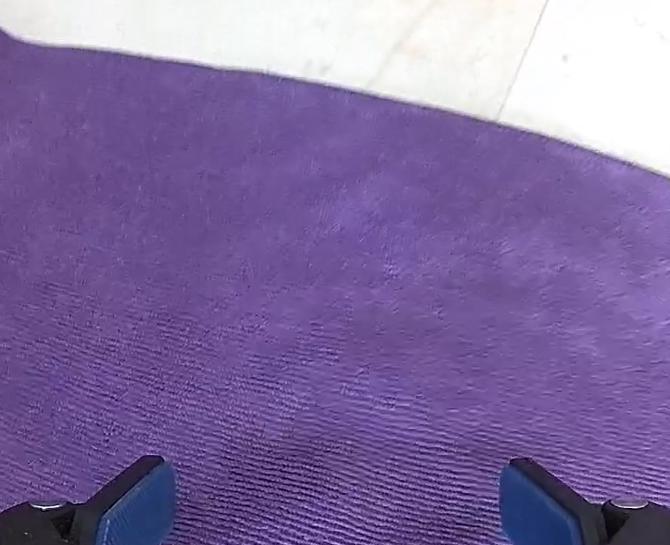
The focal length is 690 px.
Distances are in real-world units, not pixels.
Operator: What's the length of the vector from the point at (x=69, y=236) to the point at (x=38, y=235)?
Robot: 1.1 cm
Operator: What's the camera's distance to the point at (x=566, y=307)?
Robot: 20.9 cm
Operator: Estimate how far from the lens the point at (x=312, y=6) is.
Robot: 28.6 cm
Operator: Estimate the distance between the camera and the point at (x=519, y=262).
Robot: 21.7 cm
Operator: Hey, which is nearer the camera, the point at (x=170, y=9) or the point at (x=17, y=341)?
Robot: The point at (x=17, y=341)
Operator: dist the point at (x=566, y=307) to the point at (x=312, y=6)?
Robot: 16.9 cm
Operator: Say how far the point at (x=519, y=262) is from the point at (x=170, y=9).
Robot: 18.3 cm
